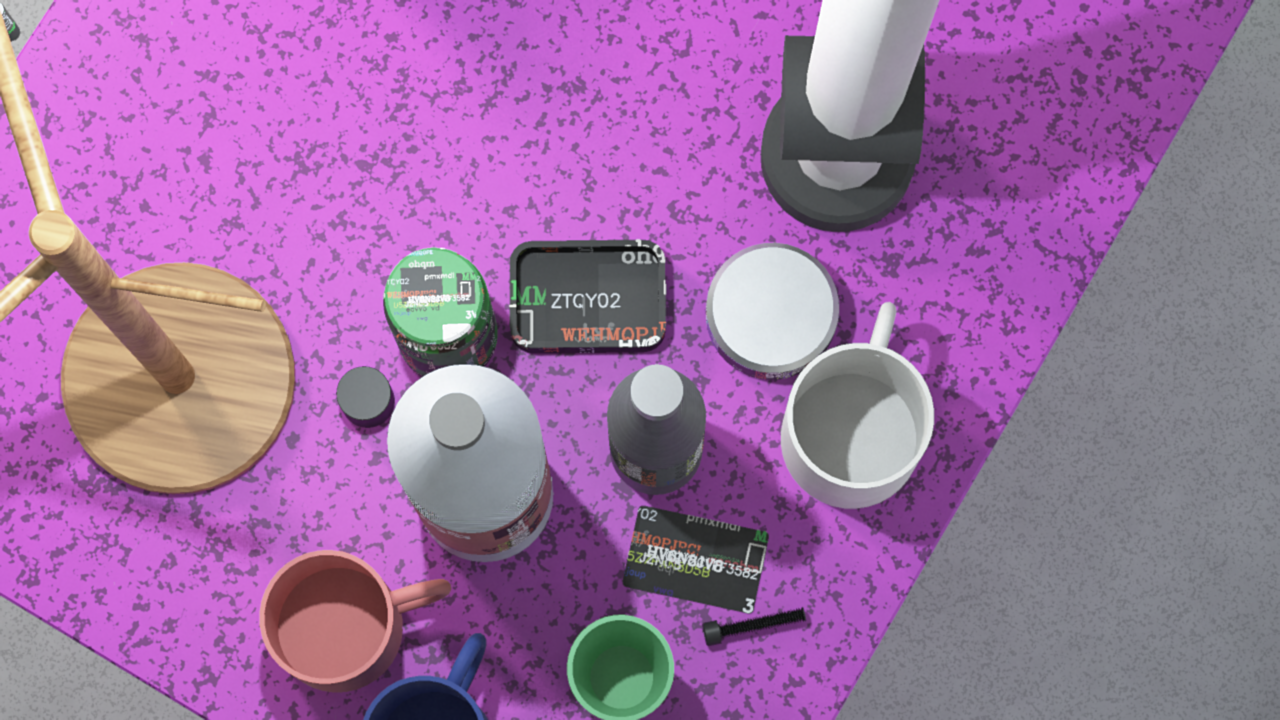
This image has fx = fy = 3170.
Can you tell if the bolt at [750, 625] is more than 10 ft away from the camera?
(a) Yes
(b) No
(b) No

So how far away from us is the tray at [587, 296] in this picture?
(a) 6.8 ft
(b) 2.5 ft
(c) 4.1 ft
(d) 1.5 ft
(a) 6.8 ft

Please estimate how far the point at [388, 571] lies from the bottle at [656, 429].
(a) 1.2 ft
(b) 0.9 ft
(b) 0.9 ft

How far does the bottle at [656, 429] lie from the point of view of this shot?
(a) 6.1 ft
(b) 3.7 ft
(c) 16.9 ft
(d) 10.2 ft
(a) 6.1 ft

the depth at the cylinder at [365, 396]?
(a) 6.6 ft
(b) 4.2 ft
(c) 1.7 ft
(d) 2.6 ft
(a) 6.6 ft

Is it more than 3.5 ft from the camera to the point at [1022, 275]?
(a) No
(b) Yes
(b) Yes

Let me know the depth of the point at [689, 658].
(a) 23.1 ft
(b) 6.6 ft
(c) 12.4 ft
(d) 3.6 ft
(b) 6.6 ft

